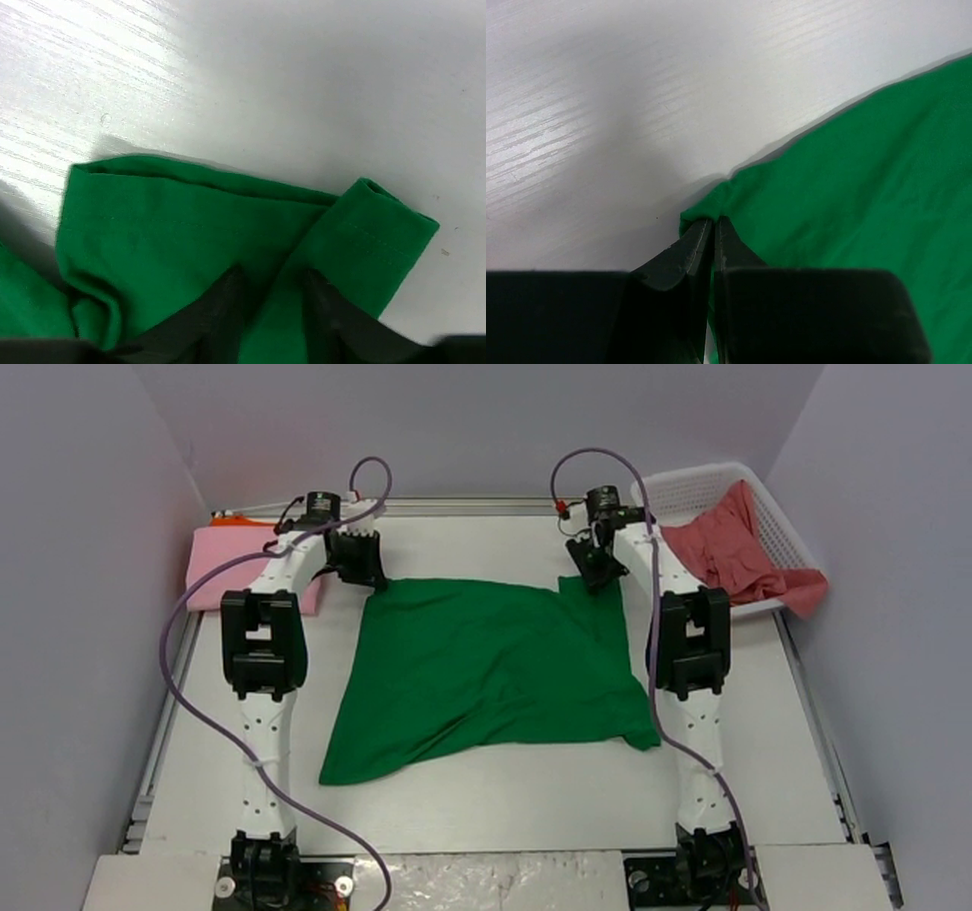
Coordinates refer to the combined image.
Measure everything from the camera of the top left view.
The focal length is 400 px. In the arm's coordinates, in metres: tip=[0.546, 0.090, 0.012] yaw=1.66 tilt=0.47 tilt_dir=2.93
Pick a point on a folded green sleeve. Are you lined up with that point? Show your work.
Folded green sleeve: pixel (375, 230)
Spot straight below the gripper: (271, 274)
Gap right in the image ~ 0.037 m
Gap up in the image ~ 0.018 m
Image right, in the arm's axes = (cos(yaw), sin(yaw)) = (cos(1.66), sin(1.66)) = (-0.089, 0.996)
Image up, in the arm's axes = (-sin(yaw), cos(yaw)) = (-0.996, -0.089)
Move = gap right * image right + gap up * image up = 0.037 * (-0.089, 0.996) + 0.018 * (-0.996, -0.089) = (-0.021, 0.035) m
New position = tip + move = (0.546, 0.090) + (-0.021, 0.035) = (0.525, 0.125) m
Distance to move = sqrt((-0.021)**2 + 0.035**2) = 0.041 m
Lined up (within 0.02 m)? 0.041 >= 0.02, so no
